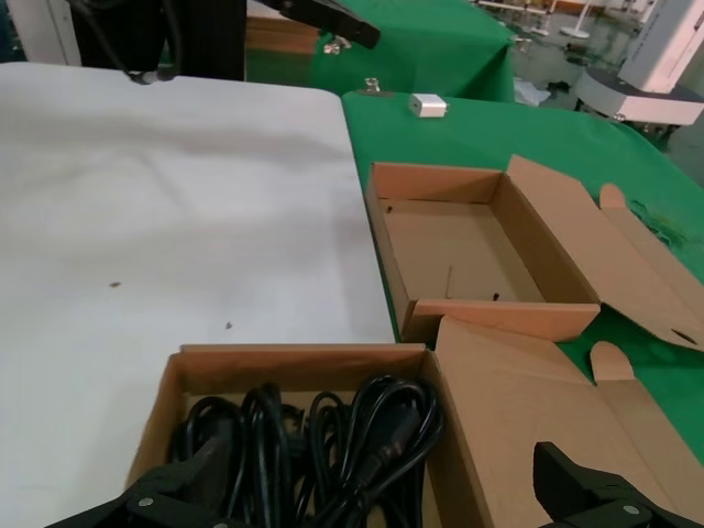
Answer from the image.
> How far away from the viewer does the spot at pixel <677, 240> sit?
59.1cm
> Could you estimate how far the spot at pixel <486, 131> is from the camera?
78.2cm
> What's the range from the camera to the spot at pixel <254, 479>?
25.4cm
